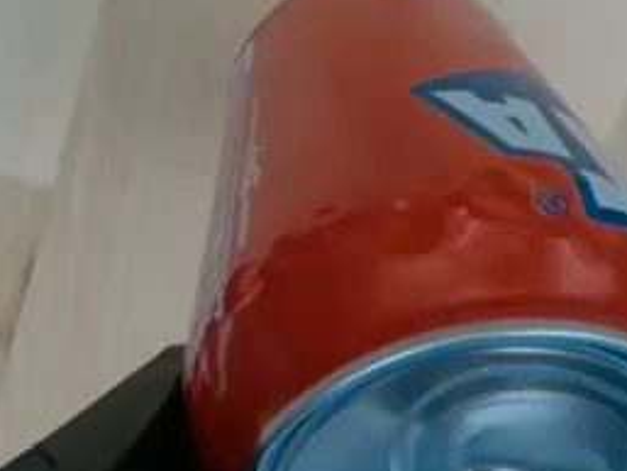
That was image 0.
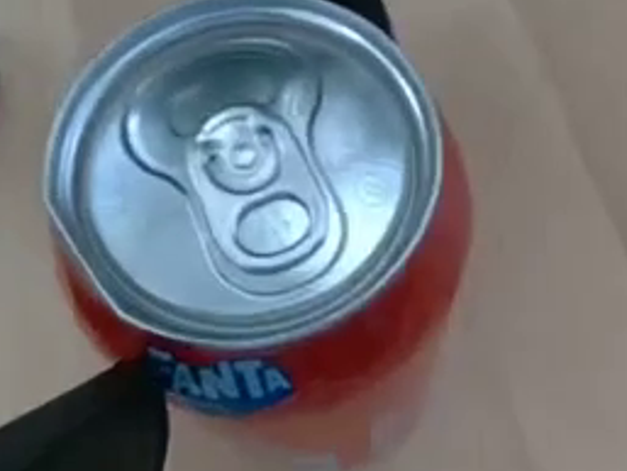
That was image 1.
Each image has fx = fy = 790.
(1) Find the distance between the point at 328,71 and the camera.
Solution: 0.115 metres
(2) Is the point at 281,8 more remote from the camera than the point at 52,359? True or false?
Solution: False
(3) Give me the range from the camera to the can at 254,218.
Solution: 0.110 metres
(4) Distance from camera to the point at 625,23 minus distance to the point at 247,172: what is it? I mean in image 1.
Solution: 0.143 metres
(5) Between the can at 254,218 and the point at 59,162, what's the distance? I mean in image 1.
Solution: 0.029 metres
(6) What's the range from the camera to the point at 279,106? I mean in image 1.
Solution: 0.115 metres
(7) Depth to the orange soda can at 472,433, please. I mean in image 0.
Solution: 0.076 metres
